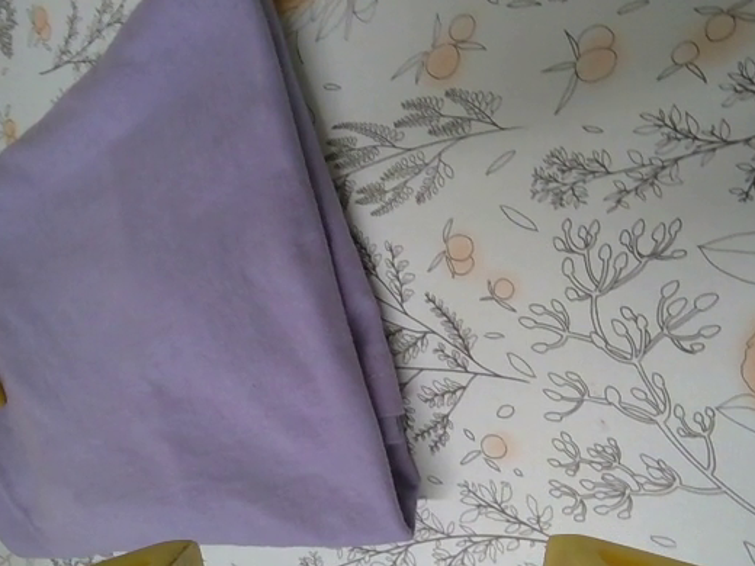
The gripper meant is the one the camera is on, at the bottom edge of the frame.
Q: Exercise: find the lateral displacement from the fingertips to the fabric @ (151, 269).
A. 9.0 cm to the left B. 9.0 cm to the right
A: A. 9.0 cm to the left
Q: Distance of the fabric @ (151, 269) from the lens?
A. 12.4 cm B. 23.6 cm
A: B. 23.6 cm
